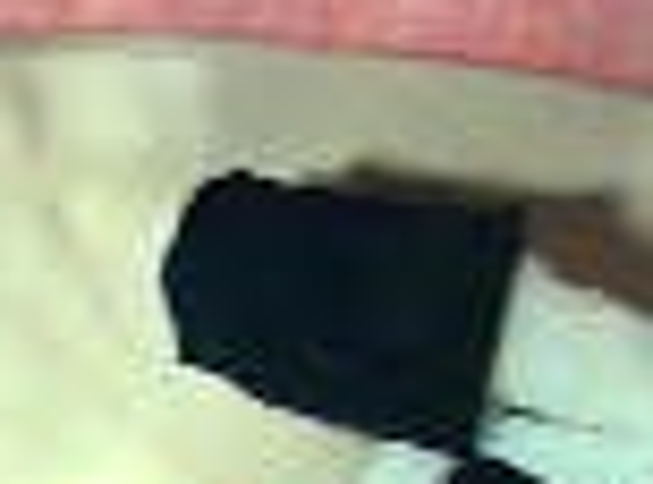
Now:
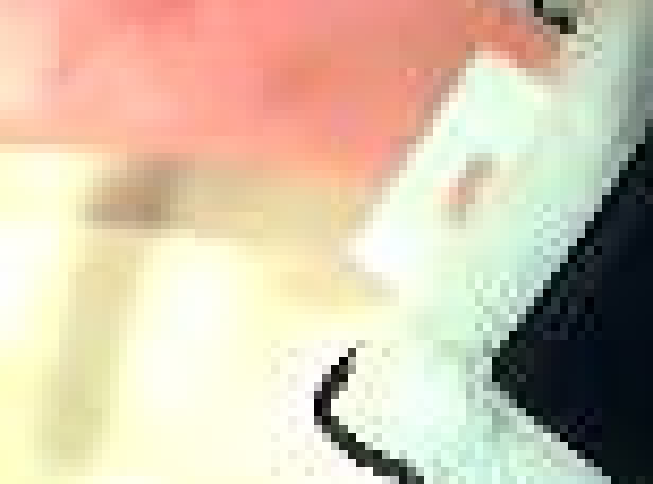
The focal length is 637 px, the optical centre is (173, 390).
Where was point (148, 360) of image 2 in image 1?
out of view
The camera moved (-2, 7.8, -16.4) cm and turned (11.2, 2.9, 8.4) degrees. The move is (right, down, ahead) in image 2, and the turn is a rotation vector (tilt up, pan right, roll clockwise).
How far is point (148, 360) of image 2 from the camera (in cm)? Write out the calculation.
Same point in image 1: out of view, so can't triangulate
Depth ≈ 25.8 cm
